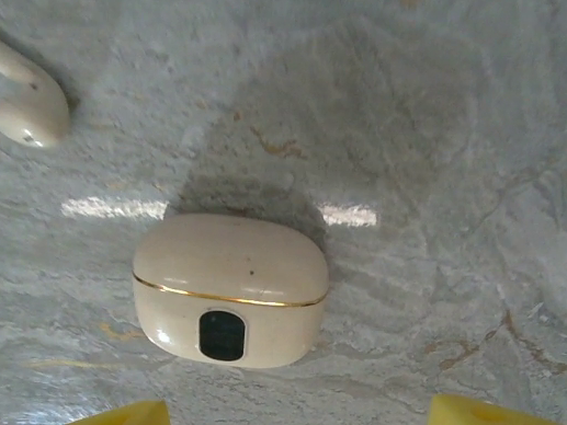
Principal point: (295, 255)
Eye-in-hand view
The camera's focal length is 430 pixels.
Find the displacement vector from the gripper fingertips to the lid, in inches, with components along the camera axes, x right, y down, z forward. (-0.8, -1.4, 0.7)
